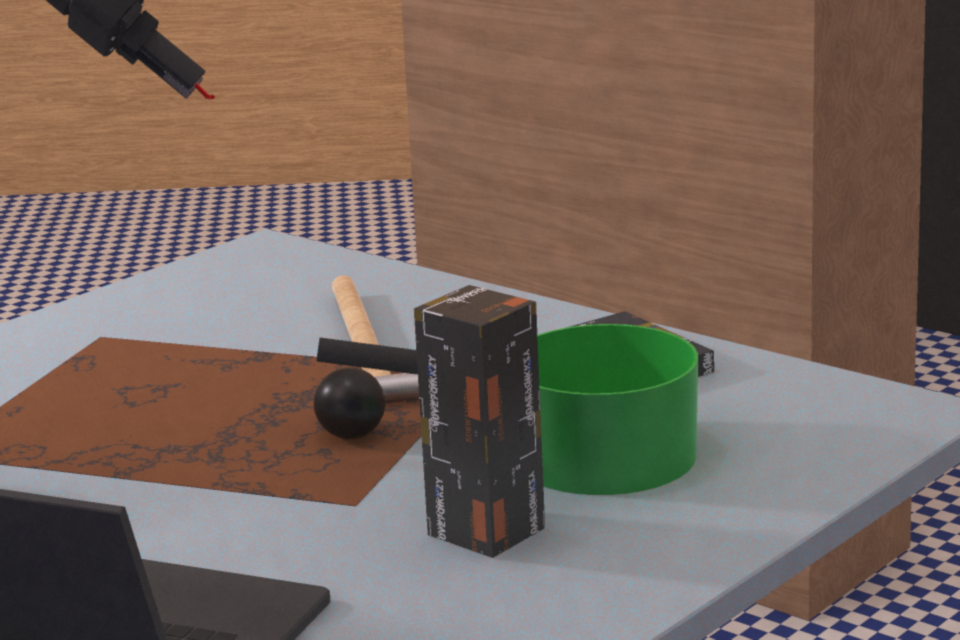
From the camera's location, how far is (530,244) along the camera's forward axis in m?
3.32

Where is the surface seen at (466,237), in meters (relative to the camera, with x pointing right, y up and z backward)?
(-0.022, 0.135, -3.409)

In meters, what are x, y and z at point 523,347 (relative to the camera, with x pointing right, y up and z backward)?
(0.035, -0.022, -1.674)

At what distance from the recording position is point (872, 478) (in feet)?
5.93

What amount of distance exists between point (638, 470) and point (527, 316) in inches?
8.20

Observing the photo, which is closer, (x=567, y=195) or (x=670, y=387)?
(x=670, y=387)

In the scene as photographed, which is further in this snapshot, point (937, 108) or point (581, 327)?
point (937, 108)

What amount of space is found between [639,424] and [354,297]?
0.54m

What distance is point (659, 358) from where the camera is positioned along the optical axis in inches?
75.17

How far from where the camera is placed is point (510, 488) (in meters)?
1.70

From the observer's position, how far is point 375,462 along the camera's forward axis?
188.6 centimetres

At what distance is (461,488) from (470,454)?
0.116 ft

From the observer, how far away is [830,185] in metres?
2.96

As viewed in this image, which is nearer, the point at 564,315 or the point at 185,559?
the point at 185,559

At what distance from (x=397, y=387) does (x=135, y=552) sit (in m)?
0.67

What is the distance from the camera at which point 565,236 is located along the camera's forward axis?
326.4cm

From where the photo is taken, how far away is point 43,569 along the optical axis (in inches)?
54.76

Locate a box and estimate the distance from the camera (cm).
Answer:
[480,419], 166.0 cm
